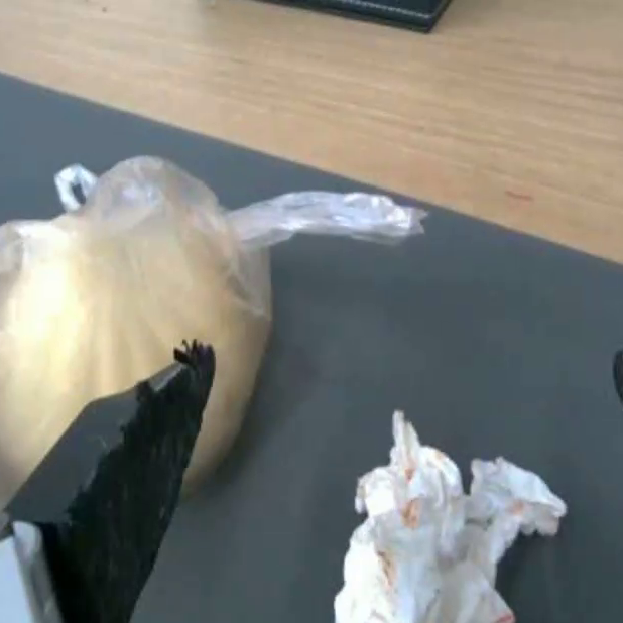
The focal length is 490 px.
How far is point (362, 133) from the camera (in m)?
0.269
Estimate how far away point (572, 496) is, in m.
0.154
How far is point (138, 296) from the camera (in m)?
0.132
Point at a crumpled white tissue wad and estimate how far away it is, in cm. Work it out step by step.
Location: (441, 566)
Edges: (352, 533), (510, 608)
Span in pixels = √((510 − 352)² + (608 − 533)²) = 175 px
Real span ≈ 4.1 cm
Depth = focal length × real span ÷ span in pixels = 490 × 4.1 ÷ 175 = 11.5 cm
